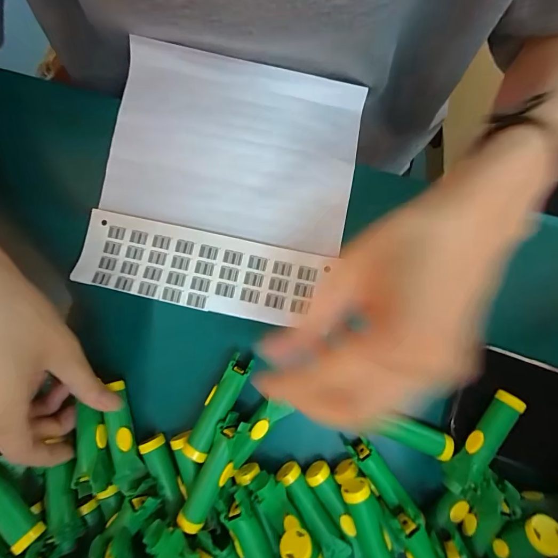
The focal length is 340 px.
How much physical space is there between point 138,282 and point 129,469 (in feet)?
0.462

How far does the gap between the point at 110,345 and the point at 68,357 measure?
0.058 meters

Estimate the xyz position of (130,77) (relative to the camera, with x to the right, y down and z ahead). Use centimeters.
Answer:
(-12.9, -17.6, 29.5)

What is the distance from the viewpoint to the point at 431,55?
267 millimetres

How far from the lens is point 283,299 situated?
0.856 ft

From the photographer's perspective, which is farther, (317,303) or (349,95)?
(349,95)

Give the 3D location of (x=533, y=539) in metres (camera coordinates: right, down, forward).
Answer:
(0.154, 0.158, 0.205)

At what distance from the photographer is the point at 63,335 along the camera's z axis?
8.76 inches

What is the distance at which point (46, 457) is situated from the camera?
234mm

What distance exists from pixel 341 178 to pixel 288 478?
0.243m

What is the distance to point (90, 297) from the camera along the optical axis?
28.1 cm

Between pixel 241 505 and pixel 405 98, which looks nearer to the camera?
pixel 241 505

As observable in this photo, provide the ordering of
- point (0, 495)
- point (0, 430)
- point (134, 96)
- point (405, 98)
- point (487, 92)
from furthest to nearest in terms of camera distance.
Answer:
point (487, 92)
point (405, 98)
point (134, 96)
point (0, 495)
point (0, 430)

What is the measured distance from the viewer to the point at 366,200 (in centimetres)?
28.7

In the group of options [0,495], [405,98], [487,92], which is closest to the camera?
[0,495]

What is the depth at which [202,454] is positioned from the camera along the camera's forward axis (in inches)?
9.61

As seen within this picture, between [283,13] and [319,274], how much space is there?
170mm

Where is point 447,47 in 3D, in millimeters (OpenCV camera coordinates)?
(125, -172, 250)

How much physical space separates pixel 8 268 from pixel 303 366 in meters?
0.189

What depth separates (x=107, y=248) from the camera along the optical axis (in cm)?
27.6

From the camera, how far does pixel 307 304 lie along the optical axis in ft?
0.847

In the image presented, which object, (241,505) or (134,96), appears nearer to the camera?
(241,505)

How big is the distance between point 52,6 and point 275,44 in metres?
0.173
